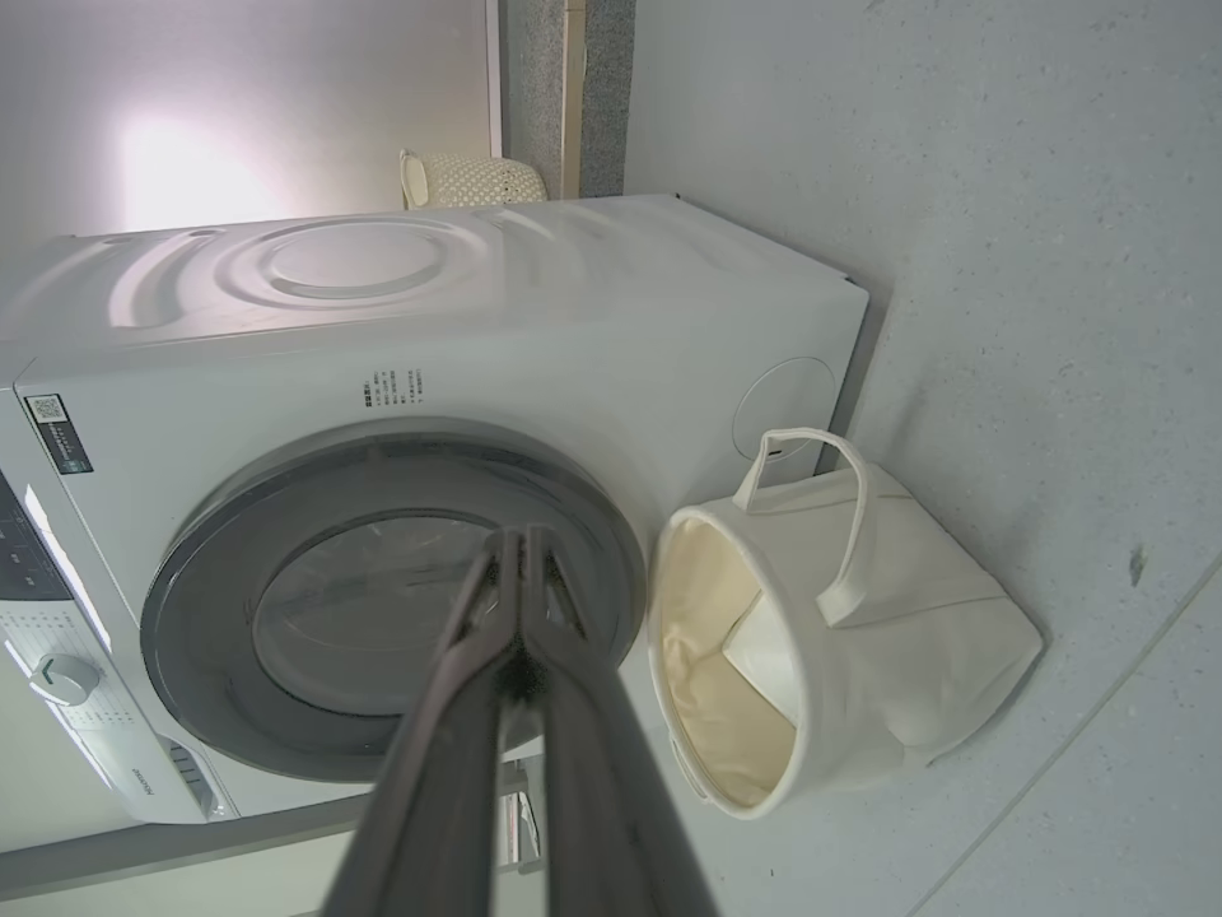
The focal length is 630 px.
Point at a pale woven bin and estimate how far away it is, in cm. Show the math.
Pixel: (451, 180)
Endpoints: (401, 180), (541, 180)
Apparent size = 541 - 401 = 140 px
Actual size ≈ 25.0 cm
Depth = focal length * actual size / apparent size = 630 * 25.0 / 140 = 112.5 cm
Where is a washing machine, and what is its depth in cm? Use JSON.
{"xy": [213, 437], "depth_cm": 48.5}
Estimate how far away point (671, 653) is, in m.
0.713
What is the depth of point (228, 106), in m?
1.140
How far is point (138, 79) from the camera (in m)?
1.080
